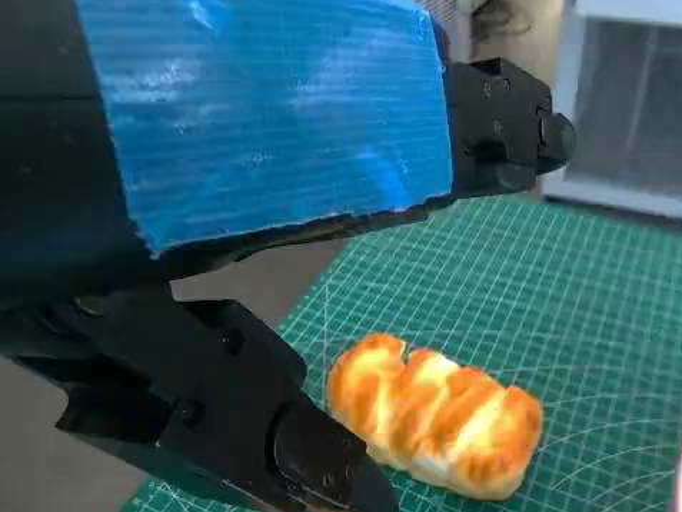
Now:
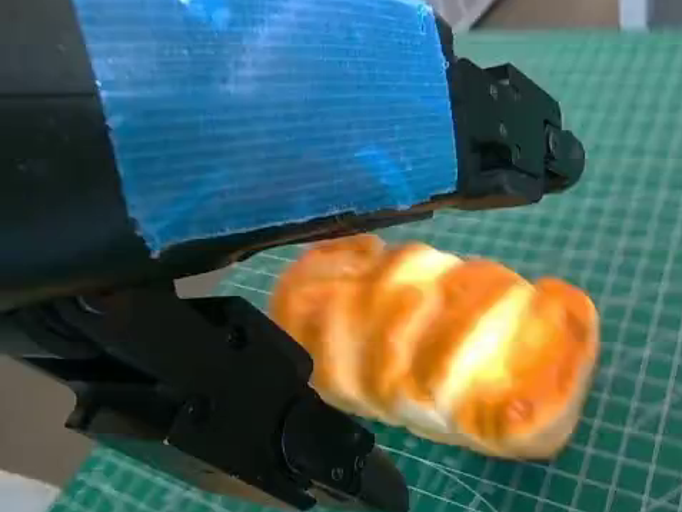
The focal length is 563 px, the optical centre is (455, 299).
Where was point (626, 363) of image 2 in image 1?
[552, 446]
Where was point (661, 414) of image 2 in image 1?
[571, 480]
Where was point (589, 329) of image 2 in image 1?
[538, 422]
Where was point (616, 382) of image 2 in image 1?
[545, 457]
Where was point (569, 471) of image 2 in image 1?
[514, 510]
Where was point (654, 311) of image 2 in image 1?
[571, 415]
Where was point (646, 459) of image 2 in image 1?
[561, 507]
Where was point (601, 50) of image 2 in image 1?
[549, 222]
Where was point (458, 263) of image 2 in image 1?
[460, 370]
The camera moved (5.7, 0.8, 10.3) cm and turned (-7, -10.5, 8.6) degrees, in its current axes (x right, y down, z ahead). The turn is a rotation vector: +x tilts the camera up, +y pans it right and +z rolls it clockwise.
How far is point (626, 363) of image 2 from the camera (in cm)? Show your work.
In image 1: (552, 446)
Lens distortion: small
Corrected for the turn = (552, 446) rotated by (7, 10.5, -8.6) degrees = (676, 356)
Disparity in x = 676 - 626 = 50 px
Pixels from centre = 676 - 455 = 221 px
Depth = (focal length * move right - pixels from centre * move ahead) / disparity = (563 * 5.7 - 221 * 10.3) / 50 = (3209.1 - 2276.3) / 50 = 932.8 / 50 = 18.7 cm
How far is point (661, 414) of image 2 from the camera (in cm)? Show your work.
In image 1: (571, 480)
Lens distortion: small
Corrected for the turn = (571, 480) rotated by (7, 10.5, -8.6) degrees = (701, 388)
Disparity in x = 701 - 661 = 40 px
Pixels from centre = 701 - 455 = 246 px
Depth = (focal length * move right - pixels from centre * move ahead) / disparity = (563 * 5.7 - 246 * 10.3) / 40 = (3209.1 - 2533.8) / 40 = 675.3 / 40 = 16.9 cm
